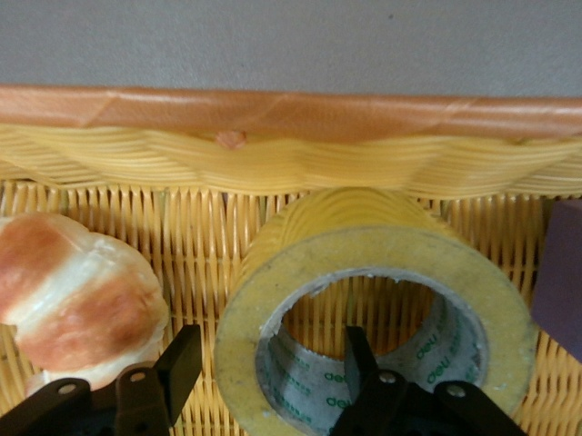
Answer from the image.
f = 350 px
[request] If the tray at x=273, y=113 were picked up and set down at the tape at x=372, y=308, which way would it have moved across the image: left or right?
[reply] Right.
[request] Toward the tape at x=372, y=308 in the image: is the tray at x=273, y=113 moved up or down?
[reply] Down.
[request] Is advancing the gripper 40 mm too little to take its fingertips up to the tape at x=372, y=308? Answer yes or no.
[reply] No.
